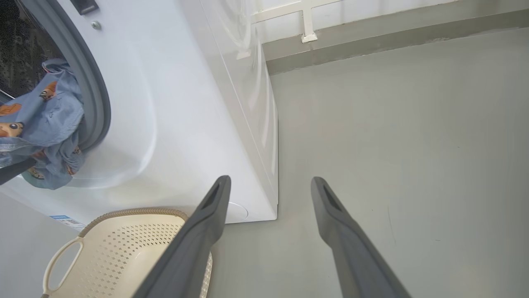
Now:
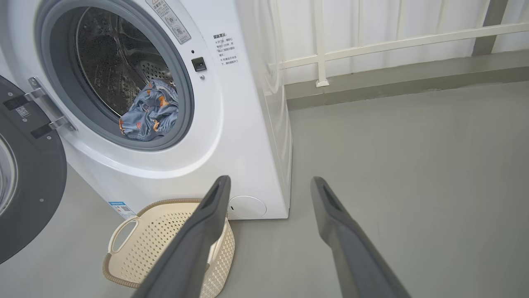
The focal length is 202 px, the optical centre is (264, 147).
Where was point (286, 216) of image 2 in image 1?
[274, 217]
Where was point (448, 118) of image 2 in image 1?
[461, 73]
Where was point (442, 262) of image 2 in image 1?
[479, 268]
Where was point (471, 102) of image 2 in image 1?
[485, 51]
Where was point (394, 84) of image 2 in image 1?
[394, 34]
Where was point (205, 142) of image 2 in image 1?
[141, 135]
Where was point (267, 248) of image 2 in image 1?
[253, 261]
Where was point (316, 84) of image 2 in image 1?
[302, 39]
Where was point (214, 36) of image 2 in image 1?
out of view
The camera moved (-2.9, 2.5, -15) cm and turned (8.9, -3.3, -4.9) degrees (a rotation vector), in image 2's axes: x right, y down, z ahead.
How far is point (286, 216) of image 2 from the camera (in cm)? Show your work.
In image 1: (274, 217)
Lens distortion: small
Corrected for the turn = (274, 217) rotated by (-8.9, 3.3, 4.9) degrees = (279, 256)
Disparity in y = 256 - 216 = 40 px
Pixels from centre = 256 - 147 = 109 px
Depth = (focal length · move down - pixels from centre · move ahead) / disparity = (202 · 2.5 - 109 · (-15)) / 40 = (505 - (-1635)) / 40 = 2140 / 40 = 53.5 cm
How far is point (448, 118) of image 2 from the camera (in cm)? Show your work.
In image 1: (461, 73)
Lens distortion: too large to triangulate
Estimated depth ≈ 75.3 cm
